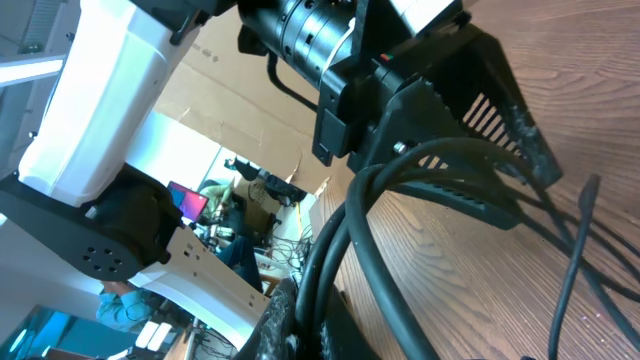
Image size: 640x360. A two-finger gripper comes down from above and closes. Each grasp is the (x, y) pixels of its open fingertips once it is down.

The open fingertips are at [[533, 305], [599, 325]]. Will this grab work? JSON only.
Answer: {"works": false, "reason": "slips"}

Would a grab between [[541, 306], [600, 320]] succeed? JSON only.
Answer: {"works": false, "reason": "slips"}

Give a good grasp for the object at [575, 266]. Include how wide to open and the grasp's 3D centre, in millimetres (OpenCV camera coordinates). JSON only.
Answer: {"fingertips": [[557, 261], [599, 271]], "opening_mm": 36, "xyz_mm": [242, 82, 301]}

